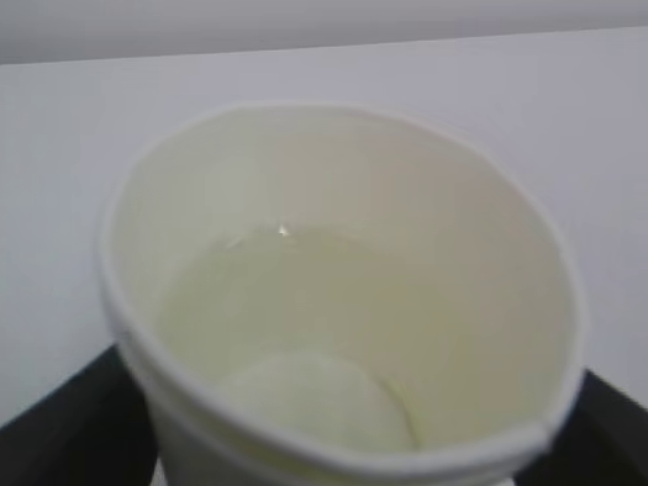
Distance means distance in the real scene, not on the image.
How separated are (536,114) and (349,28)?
13.3cm

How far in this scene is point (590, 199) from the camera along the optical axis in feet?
0.80

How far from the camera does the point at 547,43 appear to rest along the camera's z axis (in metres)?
0.37

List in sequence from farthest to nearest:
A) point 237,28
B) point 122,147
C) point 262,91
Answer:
point 237,28, point 262,91, point 122,147

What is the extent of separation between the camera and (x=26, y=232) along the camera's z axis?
20.0 cm

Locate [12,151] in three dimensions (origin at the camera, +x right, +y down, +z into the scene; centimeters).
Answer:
(-11.9, -3.5, 23.3)

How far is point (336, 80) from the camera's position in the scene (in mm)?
307

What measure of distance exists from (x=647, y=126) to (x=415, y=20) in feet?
0.51

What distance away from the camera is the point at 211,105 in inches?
10.86

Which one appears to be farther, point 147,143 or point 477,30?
point 477,30

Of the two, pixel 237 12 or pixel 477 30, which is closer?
pixel 237 12

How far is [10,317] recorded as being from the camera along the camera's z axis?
17.2 centimetres

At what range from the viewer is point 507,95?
0.31 meters

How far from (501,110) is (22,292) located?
0.743 ft

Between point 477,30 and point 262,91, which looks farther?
point 477,30

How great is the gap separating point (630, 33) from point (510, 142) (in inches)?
7.73

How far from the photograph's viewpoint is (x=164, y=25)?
0.33 meters

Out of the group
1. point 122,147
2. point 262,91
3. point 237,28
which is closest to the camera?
point 122,147

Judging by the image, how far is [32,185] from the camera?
21.8 cm

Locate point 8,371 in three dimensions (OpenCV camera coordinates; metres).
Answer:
(-0.081, 0.033, 0.159)

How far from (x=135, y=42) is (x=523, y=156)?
0.707 ft

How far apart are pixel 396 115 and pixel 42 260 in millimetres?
159

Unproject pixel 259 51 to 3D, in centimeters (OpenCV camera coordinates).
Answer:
(-3.5, -10.5, 32.6)
